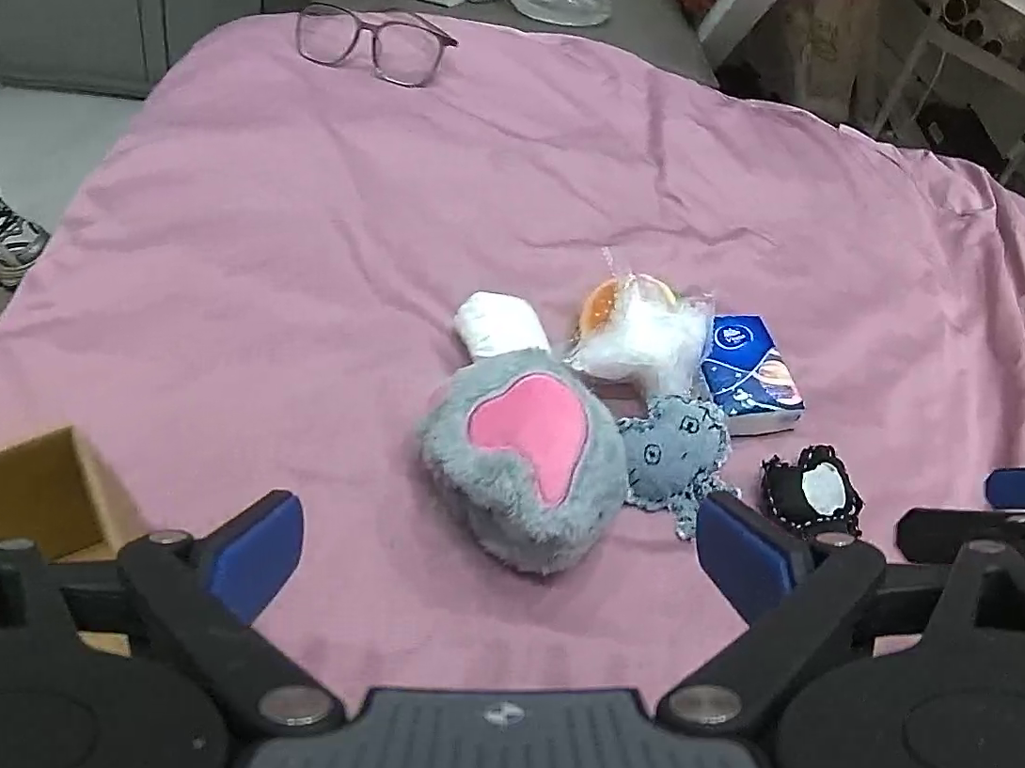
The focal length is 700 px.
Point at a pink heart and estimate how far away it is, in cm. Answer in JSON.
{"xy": [537, 417], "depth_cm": 27.9}
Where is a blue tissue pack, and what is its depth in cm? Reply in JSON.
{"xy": [746, 374], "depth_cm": 36.5}
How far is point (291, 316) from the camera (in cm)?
37.5
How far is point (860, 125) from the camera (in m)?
0.930
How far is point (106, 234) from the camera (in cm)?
38.5
